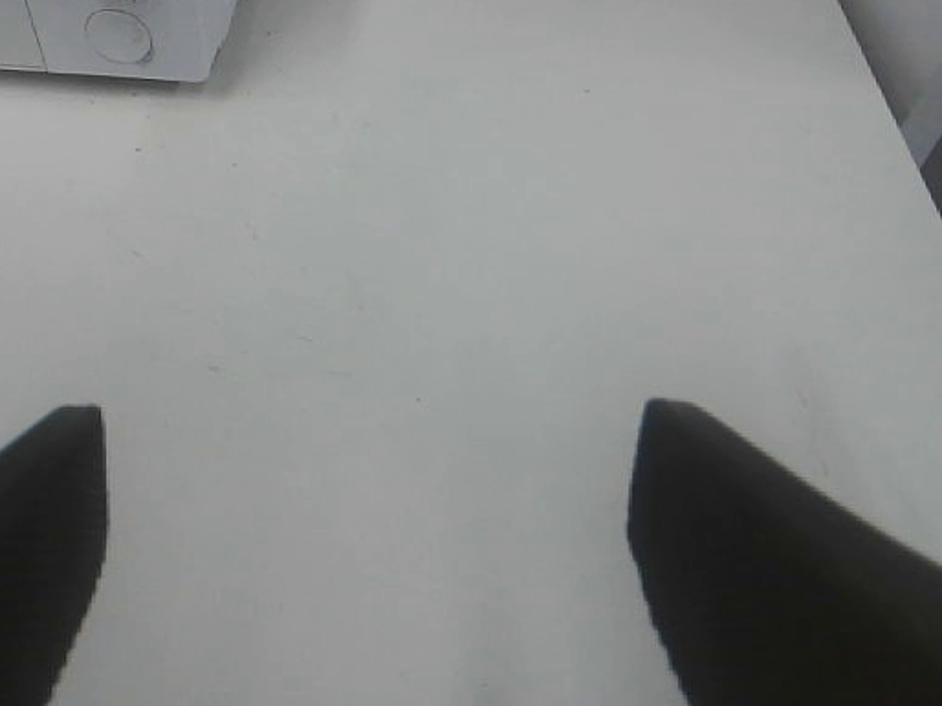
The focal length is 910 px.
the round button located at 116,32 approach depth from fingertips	41 cm.
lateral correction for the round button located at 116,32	Left.
